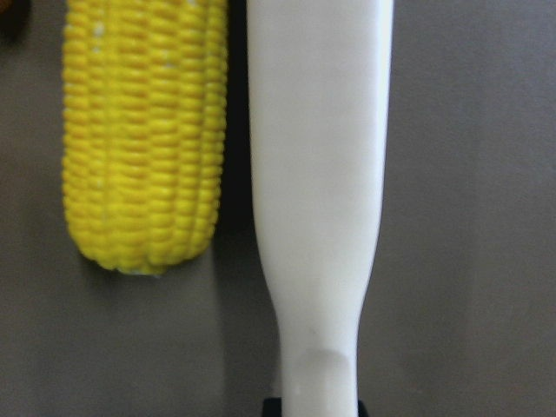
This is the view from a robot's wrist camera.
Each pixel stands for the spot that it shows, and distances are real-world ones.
[request] Calculate the distance from the spot at [182, 265] to the spot at [270, 340].
[reply] approximately 5.7 centimeters
[request] Based on this photo, what's the distance between the spot at [506, 50] and the spot at [343, 380]?
[reply] approximately 15.2 centimeters
[request] Less than 30 centimeters from the camera: is that where the spot at [270, 340] is? Reply YES or NO.
[reply] YES
[request] Estimate the real-world distance between the spot at [89, 282] and the spot at [41, 314].
[reply] approximately 2.8 centimeters
